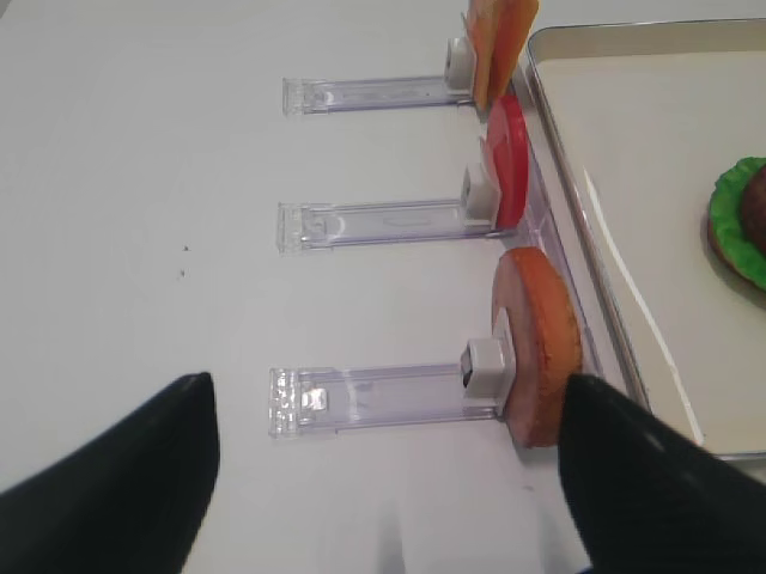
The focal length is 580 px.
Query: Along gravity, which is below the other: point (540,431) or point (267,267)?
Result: Point (267,267).
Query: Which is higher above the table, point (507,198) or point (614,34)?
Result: Point (507,198).
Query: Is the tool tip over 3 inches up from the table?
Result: Yes.
